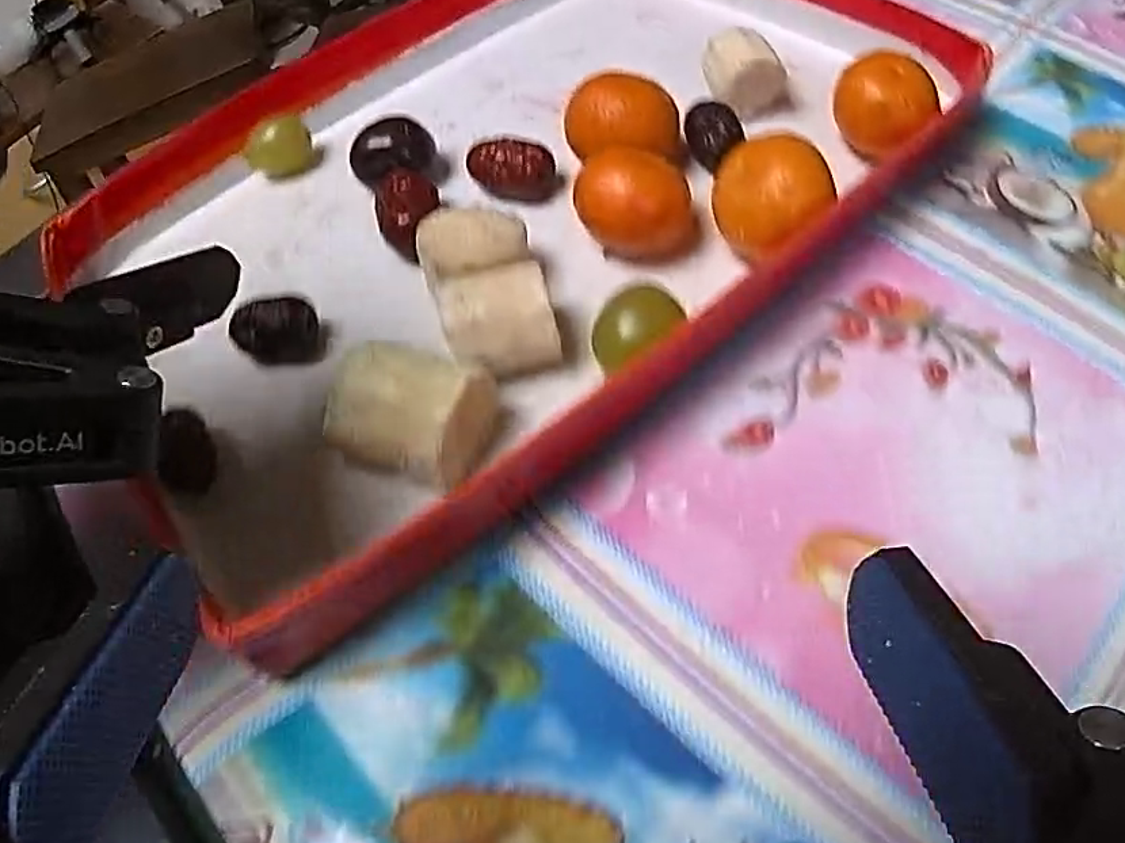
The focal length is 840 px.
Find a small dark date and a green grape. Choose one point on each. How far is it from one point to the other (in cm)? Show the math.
Small dark date: pixel (507, 166), depth ≈ 26.3 cm
Green grape: pixel (635, 319), depth ≈ 20.5 cm
Difference across the image ≈ 5.8 cm
Depth difference = 26.3 - 20.5 = 5.8 cm
Straight-line distance = √(difference across the image² + depth difference²) = √(5.8² + 5.8²) = 8.2 cm
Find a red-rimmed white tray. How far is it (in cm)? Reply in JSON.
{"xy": [304, 545], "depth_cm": 20.0}
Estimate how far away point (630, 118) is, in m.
0.246
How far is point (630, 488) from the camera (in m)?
0.198
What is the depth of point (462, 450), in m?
0.199
